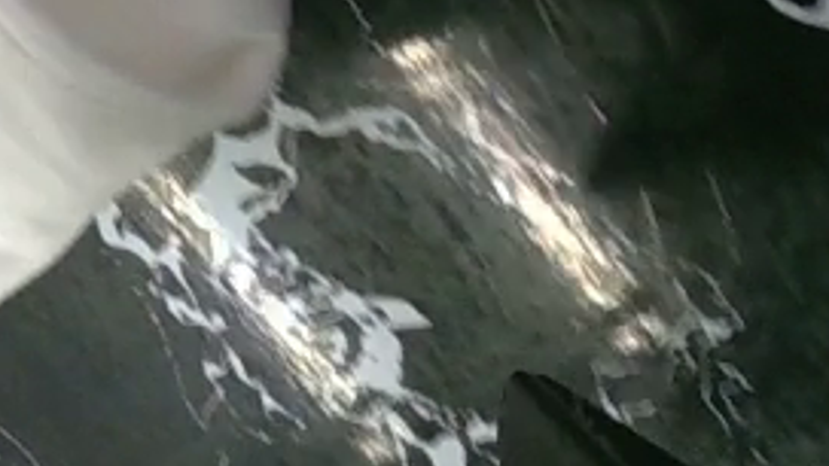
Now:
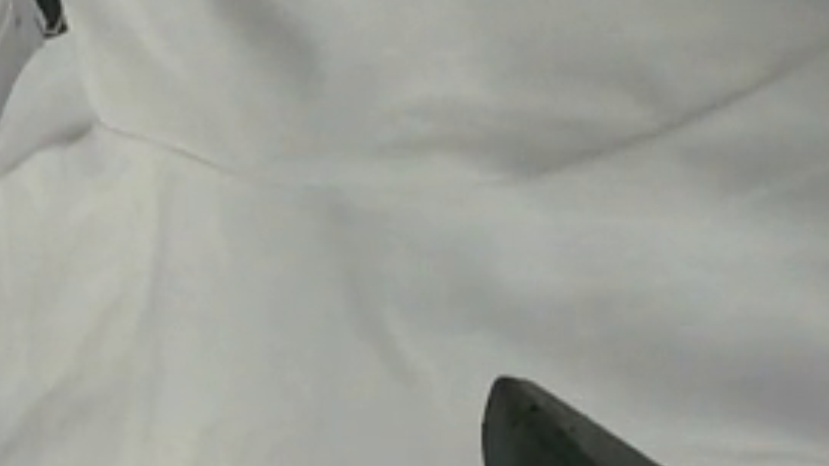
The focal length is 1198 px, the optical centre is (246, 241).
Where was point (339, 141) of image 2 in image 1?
out of view
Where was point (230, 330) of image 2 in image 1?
out of view
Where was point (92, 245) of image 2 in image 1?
out of view
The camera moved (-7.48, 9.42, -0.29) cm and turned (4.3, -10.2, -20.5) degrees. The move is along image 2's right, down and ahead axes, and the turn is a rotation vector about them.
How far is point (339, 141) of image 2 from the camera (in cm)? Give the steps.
Match in image 1: out of view, so can't triangulate
Depth by eye ≈ 28.7 cm
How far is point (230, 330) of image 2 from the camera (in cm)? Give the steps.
Match in image 1: out of view, so can't triangulate
Depth by eye ≈ 32.4 cm
